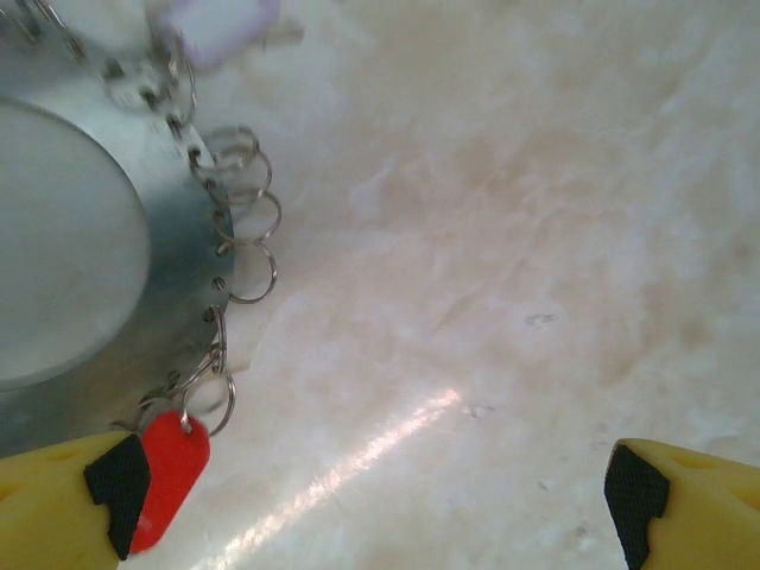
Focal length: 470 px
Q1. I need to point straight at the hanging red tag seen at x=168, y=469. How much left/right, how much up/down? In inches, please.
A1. 2.5 to the left, 1.6 down

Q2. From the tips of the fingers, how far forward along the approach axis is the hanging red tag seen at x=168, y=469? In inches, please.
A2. 1.3

